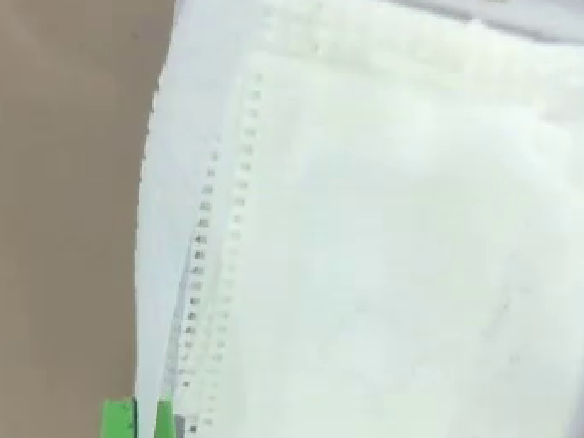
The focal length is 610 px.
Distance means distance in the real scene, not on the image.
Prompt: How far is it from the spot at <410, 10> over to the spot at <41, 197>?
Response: Approximately 21.4 cm.

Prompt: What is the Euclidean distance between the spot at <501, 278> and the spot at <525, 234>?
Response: Approximately 2.3 cm.

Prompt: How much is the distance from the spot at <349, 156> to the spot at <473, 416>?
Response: Approximately 14.9 cm.

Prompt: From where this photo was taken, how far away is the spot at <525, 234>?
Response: Approximately 27.2 cm.

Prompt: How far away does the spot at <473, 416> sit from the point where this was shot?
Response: Approximately 30.1 cm.

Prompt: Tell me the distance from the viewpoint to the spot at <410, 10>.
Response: Approximately 26.1 cm.

